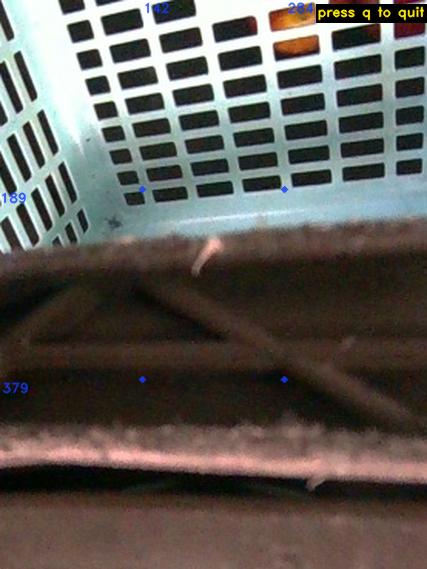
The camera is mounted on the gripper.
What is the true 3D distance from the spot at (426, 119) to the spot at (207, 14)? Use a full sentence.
The real-world distance between the spot at (426, 119) and the spot at (207, 14) is approximately 11.8 centimeters.

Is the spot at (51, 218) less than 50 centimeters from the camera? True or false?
true

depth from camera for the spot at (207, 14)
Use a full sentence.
The distance from the camera to the spot at (207, 14) is 31.8 centimeters.

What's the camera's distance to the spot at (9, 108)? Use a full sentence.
The distance from the camera to the spot at (9, 108) comes out to 31.5 centimeters.

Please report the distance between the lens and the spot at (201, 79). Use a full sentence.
From where the picture was taken, the spot at (201, 79) is about 33.6 centimeters away.

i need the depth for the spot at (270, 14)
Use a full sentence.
Relative to the camera, the spot at (270, 14) sits at a depth of 31.3 centimeters.

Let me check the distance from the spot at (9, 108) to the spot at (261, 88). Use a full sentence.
In the real scene, the spot at (9, 108) and the spot at (261, 88) are separated by 12.8 centimeters, point to point.

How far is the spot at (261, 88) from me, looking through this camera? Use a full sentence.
The z-distance from the camera to the spot at (261, 88) is 33.3 centimeters.

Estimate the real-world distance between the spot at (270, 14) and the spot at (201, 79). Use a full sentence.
The distance separating the spot at (270, 14) and the spot at (201, 79) is roughly 4.6 centimeters.

